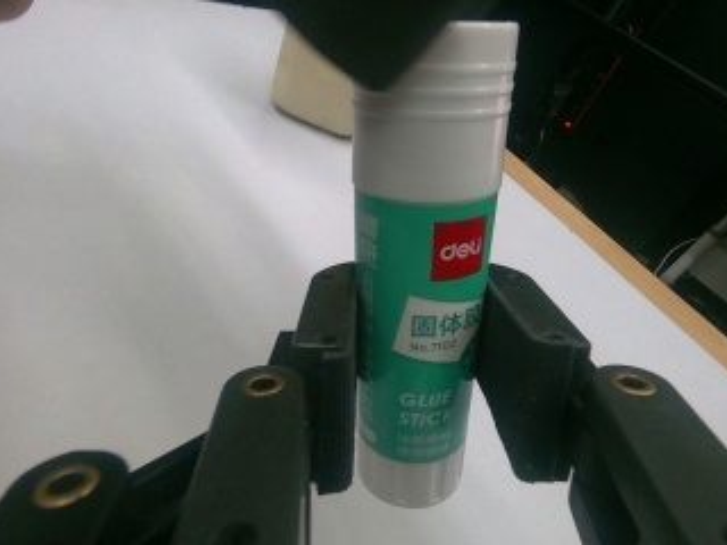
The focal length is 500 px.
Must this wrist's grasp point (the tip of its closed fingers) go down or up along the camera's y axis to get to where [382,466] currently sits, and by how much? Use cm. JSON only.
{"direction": "down", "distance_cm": 3.1}

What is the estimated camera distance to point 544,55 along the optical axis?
146.1cm

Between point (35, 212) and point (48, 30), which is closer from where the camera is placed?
point (35, 212)

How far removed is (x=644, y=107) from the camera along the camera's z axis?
1811 millimetres

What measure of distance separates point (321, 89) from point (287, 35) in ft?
0.149

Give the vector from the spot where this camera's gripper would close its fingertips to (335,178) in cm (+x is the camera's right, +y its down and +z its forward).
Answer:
(-3.0, -7.6, 25.0)

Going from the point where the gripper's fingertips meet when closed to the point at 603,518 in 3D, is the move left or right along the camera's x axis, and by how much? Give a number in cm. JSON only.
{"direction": "right", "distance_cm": 2.3}

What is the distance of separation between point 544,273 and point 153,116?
30.1 centimetres

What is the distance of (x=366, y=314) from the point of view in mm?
85

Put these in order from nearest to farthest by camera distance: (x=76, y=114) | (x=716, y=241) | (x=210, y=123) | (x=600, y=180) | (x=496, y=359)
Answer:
1. (x=496, y=359)
2. (x=76, y=114)
3. (x=210, y=123)
4. (x=716, y=241)
5. (x=600, y=180)

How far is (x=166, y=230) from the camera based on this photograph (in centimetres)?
25.9

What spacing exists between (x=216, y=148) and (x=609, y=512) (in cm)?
31.9

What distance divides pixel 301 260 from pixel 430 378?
0.669ft

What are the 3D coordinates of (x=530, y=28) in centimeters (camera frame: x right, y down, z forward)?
(48.0, -70.2, 141.1)

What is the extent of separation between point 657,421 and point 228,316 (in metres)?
0.200

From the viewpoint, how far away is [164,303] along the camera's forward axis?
225mm

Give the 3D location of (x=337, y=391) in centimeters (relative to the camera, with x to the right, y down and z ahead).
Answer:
(-0.4, 1.6, 6.7)

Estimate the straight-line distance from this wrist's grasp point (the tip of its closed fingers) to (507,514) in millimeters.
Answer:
151

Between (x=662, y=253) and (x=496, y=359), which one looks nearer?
(x=496, y=359)

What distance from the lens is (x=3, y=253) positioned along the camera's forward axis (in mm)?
211

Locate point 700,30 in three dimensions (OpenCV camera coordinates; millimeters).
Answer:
(1142, -820, 1657)

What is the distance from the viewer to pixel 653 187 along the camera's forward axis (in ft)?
5.626

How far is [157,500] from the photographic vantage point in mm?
59

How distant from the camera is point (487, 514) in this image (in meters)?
0.210

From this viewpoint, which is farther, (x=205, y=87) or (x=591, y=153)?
(x=591, y=153)

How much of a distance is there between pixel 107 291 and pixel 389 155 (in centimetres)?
19.0

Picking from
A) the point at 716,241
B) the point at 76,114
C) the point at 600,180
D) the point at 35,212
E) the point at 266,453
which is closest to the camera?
the point at 266,453
